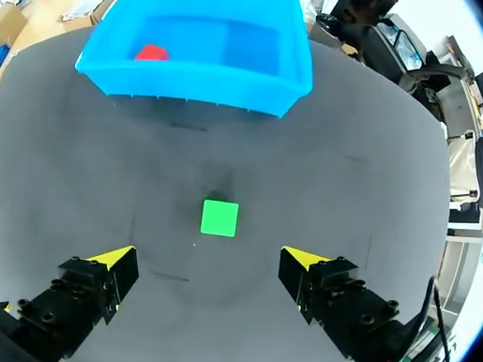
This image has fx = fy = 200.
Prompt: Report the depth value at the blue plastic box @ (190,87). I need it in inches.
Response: 6.9in or so.

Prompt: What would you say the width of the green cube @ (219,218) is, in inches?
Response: I'd put it at 1.1in.

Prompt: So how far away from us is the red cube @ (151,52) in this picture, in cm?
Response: 17.7cm.

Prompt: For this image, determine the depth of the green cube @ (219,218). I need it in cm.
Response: Roughly 16.4cm.

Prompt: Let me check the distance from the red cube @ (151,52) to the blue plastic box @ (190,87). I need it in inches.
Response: Just about 2.7in.

